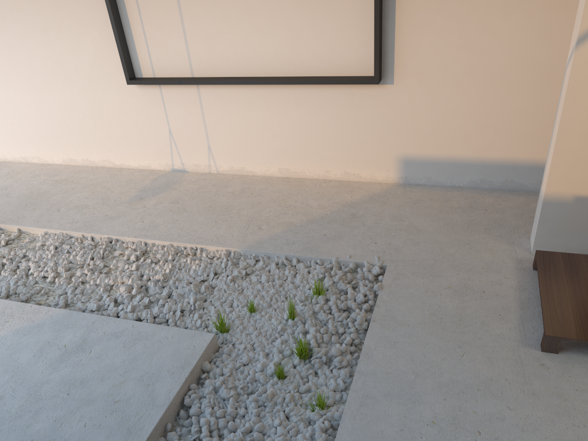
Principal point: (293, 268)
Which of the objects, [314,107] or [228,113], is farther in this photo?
[228,113]

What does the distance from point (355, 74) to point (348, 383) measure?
2.17 meters

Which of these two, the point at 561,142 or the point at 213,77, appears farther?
the point at 213,77

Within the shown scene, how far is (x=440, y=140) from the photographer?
352 cm

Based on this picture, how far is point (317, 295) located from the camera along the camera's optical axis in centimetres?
275

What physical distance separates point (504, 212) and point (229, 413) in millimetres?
2252

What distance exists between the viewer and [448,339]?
7.86ft

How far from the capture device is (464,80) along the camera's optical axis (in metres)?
3.26

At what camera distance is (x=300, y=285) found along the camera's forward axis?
2.90m

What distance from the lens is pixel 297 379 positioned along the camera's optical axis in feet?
7.53

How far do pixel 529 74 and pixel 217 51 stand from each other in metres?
2.09

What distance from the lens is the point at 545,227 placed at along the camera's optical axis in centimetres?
279

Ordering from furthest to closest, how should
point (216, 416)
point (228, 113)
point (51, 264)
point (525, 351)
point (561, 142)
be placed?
1. point (228, 113)
2. point (51, 264)
3. point (561, 142)
4. point (525, 351)
5. point (216, 416)

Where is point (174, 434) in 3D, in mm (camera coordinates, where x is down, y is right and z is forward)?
(689, -495, 2105)

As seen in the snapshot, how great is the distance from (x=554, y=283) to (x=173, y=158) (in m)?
3.10

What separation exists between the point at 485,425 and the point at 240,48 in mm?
2916

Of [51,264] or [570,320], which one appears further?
[51,264]

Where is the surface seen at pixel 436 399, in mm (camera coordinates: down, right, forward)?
(547, 591, 2107)

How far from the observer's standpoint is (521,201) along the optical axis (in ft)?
11.2

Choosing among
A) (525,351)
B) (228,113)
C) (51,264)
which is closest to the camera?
(525,351)

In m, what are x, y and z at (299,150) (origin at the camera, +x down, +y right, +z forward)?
(-0.91, 0.04, 3.90)

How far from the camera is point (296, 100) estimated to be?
3.68 m

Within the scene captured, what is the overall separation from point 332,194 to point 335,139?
1.37ft
